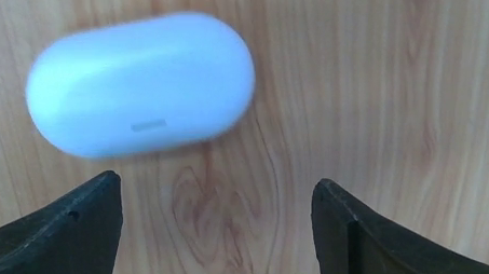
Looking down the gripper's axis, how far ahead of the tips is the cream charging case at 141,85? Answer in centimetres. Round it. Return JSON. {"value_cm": 1}
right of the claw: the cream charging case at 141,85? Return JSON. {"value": false}
